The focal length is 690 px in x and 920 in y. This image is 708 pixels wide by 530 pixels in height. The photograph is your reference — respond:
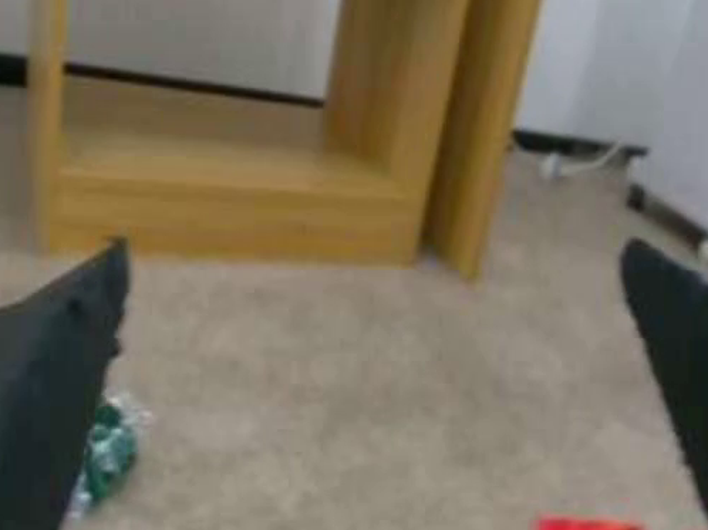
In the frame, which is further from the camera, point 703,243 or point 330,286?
point 703,243

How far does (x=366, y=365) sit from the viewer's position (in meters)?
0.862

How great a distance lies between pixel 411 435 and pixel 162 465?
0.277m

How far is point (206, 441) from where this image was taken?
677 millimetres

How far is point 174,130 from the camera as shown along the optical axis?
1085mm

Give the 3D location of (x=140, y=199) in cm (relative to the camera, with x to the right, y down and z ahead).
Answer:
(-28.3, -6.6, 90.4)

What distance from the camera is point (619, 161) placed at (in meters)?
2.122

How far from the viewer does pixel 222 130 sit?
3.763ft

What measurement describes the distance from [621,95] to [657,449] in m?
1.362

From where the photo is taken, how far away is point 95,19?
1376mm

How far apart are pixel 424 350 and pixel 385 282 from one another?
154 mm

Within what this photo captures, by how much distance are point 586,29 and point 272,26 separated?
90.4cm

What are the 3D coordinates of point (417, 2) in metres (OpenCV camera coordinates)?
(0.099, -0.312, 1.102)

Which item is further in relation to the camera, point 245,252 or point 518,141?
point 518,141

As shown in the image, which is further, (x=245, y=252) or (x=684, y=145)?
(x=684, y=145)

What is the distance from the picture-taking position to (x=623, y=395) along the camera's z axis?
97.2 cm

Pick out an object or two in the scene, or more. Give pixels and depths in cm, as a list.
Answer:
- floor [323, 397]: 78.9 cm

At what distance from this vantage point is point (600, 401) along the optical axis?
94.1cm
